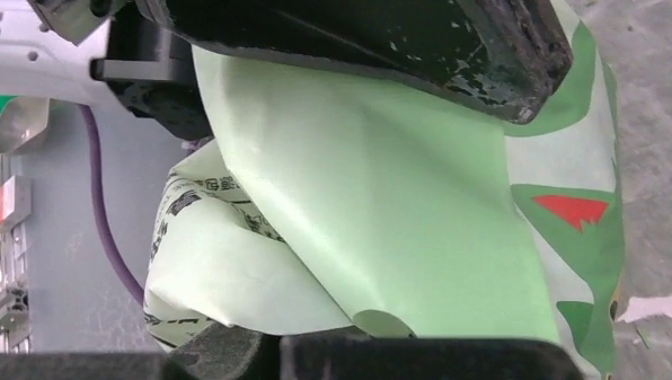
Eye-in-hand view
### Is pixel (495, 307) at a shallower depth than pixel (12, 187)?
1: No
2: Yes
2

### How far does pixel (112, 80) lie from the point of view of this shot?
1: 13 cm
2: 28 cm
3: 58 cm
2

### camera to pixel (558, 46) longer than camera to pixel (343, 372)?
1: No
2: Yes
2

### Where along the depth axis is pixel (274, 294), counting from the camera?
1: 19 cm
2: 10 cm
2

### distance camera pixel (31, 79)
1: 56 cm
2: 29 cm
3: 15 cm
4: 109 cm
2

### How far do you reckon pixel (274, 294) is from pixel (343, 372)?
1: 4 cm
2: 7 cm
2

